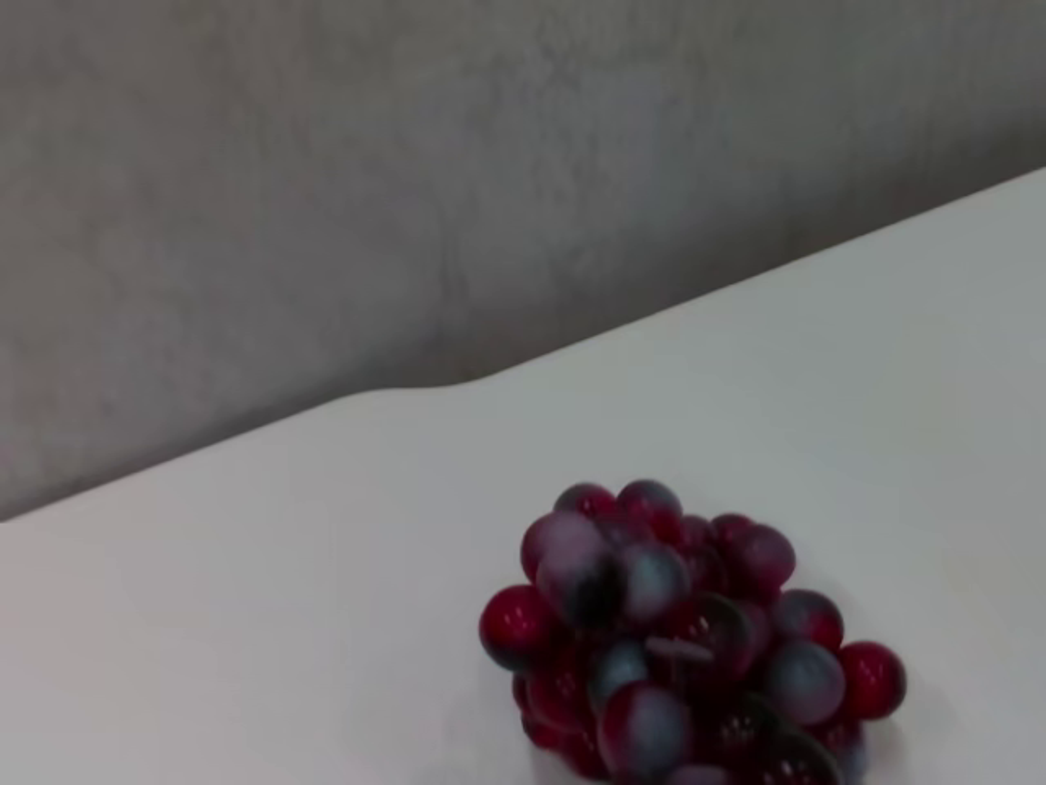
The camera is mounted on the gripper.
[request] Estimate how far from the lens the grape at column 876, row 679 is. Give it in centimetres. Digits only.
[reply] 23.2
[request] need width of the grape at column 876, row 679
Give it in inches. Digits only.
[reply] 0.5
